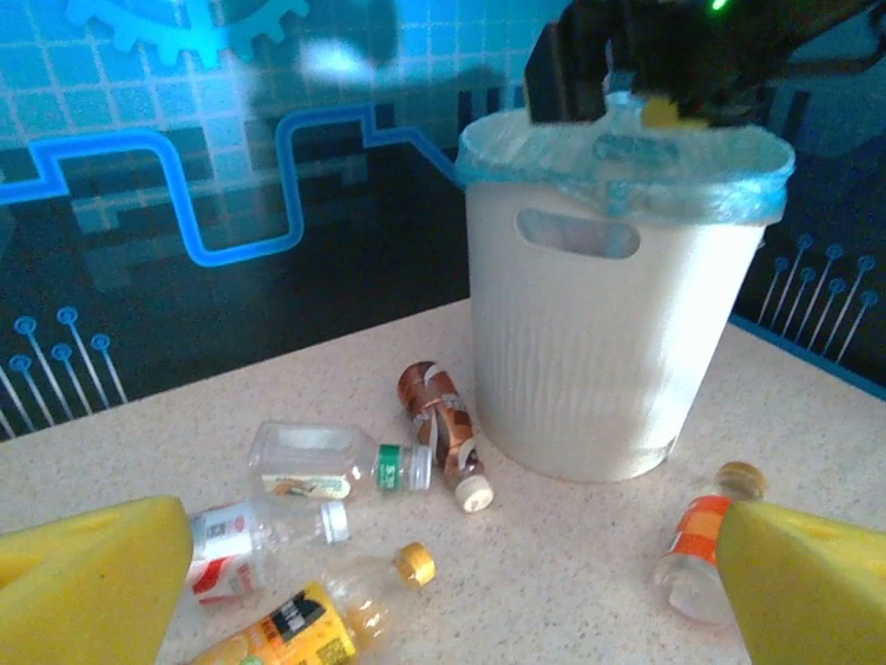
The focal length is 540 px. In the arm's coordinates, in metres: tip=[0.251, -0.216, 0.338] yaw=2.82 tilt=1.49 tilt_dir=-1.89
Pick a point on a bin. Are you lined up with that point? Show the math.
Bin: at (609, 333)
Going straight down, the gripper lands: below the picture
Error right in the picture ≈ 0.122 m
Error up in the picture ≈ 0.292 m
Picture right, in the arm's axes = (cos(yaw), sin(yaw)) = (cos(2.82), sin(2.82)) = (-0.949, 0.316)
Picture up, in the arm's axes = (-sin(yaw), cos(yaw)) = (-0.316, -0.949)
Move = error right × picture right + error up × picture up = 0.122 × (-0.949, 0.316) + 0.292 × (-0.316, -0.949) = (-0.208, -0.239) m
New position = tip + move = (0.251, -0.216) + (-0.208, -0.239) = (0.043, -0.455) m
Length of the move = √((-0.208)² + (-0.239)²) = 0.317 m
Lined up (within 0.02 m)? 0.317 ≥ 0.02, so no
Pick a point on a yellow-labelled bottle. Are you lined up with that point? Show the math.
Yellow-labelled bottle: at (284, 626)
Going straight down, the gripper lands: below the picture
Error right in the picture ≈ -0.103 m
Error up in the picture ≈ 0.131 m
Picture right, in the arm's axes = (cos(yaw), sin(yaw)) = (cos(2.82), sin(2.82)) = (-0.949, 0.316)
Picture up, in the arm's axes = (-sin(yaw), cos(yaw)) = (-0.316, -0.949)
Move = error right × picture right + error up × picture up = -0.103 × (-0.949, 0.316) + 0.131 × (-0.316, -0.949) = (0.056, -0.157) m
New position = tip + move = (0.251, -0.216) + (0.056, -0.157) = (0.307, -0.373) m
Length of the move = √(0.056² + (-0.157)²) = 0.167 m
Lined up (within 0.02 m)? 0.167 ≥ 0.02, so no
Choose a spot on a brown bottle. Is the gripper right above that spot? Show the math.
Brown bottle: at (435, 423)
Going straight down, the gripper lands: below the picture
Error right in the picture ≈ -0.012 m
Error up in the picture ≈ 0.339 m
Picture right, in the arm's axes = (cos(yaw), sin(yaw)) = (cos(2.82), sin(2.82)) = (-0.949, 0.316)
Picture up, in the arm's axes = (-sin(yaw), cos(yaw)) = (-0.316, -0.949)
Move = error right × picture right + error up × picture up = -0.012 × (-0.949, 0.316) + 0.339 × (-0.316, -0.949) = (-0.096, -0.326) m
New position = tip + move = (0.251, -0.216) + (-0.096, -0.326) = (0.155, -0.542) m
Length of the move = √((-0.096)² + (-0.326)²) = 0.340 m
Lined up (within 0.02 m)? 0.340 ≥ 0.02, so no
